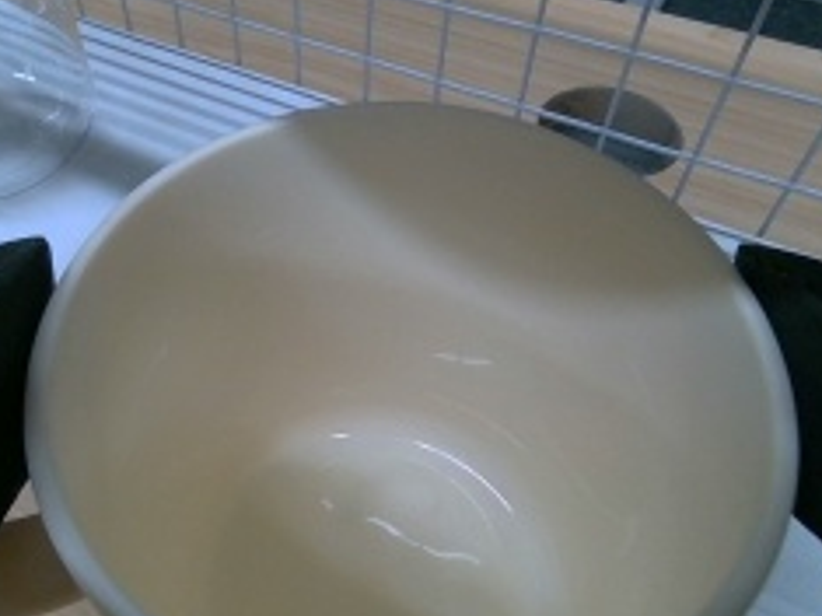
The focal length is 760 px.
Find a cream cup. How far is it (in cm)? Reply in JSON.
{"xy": [407, 393], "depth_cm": 12.5}
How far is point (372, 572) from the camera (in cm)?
10.7
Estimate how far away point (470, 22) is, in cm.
30.3
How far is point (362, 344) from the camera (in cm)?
12.3
